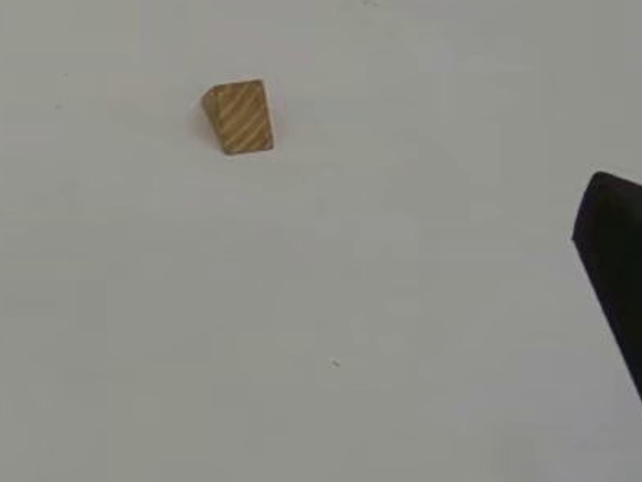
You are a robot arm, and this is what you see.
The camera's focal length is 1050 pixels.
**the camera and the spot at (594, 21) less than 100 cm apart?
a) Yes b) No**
a) Yes

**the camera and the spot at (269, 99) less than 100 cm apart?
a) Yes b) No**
a) Yes

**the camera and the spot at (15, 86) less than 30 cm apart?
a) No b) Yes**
a) No

